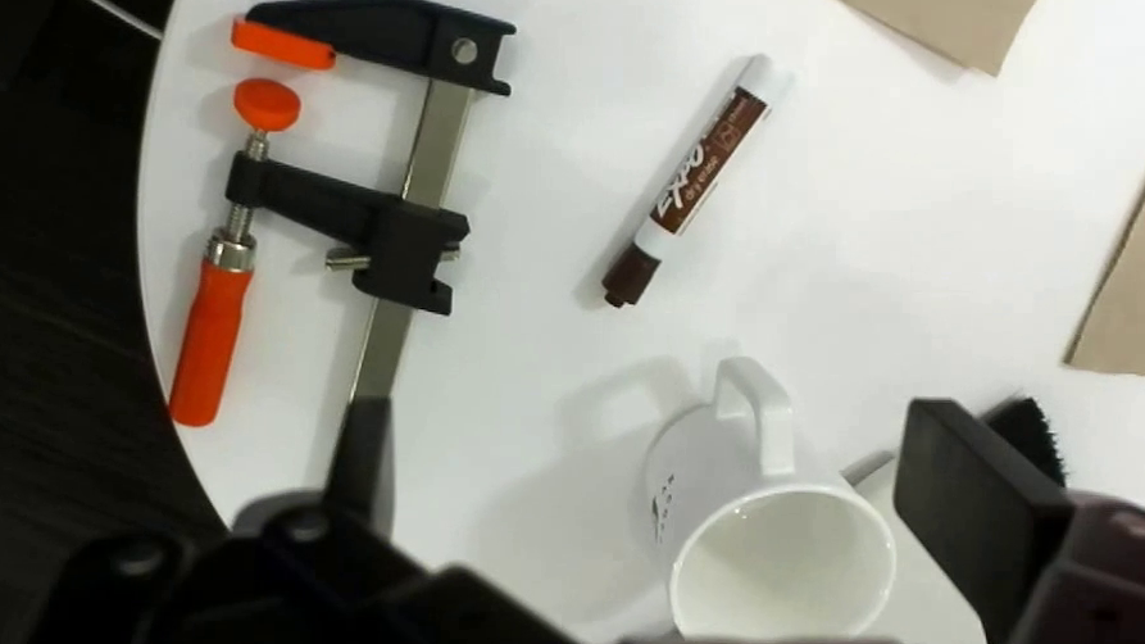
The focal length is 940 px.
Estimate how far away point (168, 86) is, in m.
0.375
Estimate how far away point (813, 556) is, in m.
0.407
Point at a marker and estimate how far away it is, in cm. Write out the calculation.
Position in the image: (763, 81)
Edges: (607, 302), (774, 65)
Size in the image = √((774 - 607)² + (302 - 65)²) = 290 px
Physical size ≈ 11.8 cm
Depth = focal length × physical size / size in the image = 940 × 11.8 / 290 = 38.2 cm
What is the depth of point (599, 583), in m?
0.491
